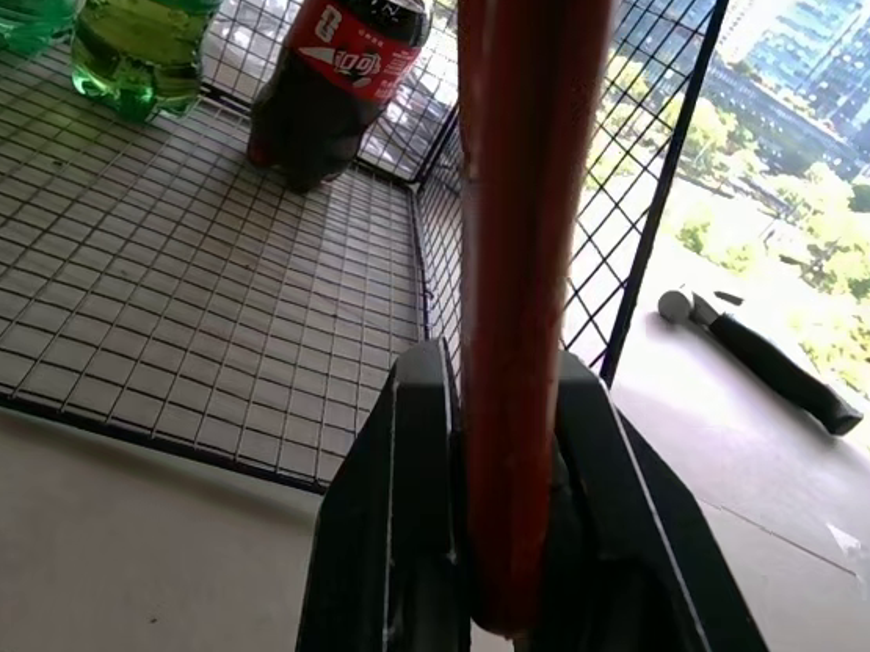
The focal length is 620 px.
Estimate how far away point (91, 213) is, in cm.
24.0
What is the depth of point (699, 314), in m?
0.521
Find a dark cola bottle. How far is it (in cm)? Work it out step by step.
Location: (359, 32)
Edge pixels: (294, 19), (405, 74)
Span in the image = sqrt((405 - 294)^2 + (74 - 19)^2) = 124 px
Actual span: about 5.6 cm
Distance from the camera = focal length * actual span / span in the image = 620 * 5.6 / 124 = 28.0 cm
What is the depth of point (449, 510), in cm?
6.0
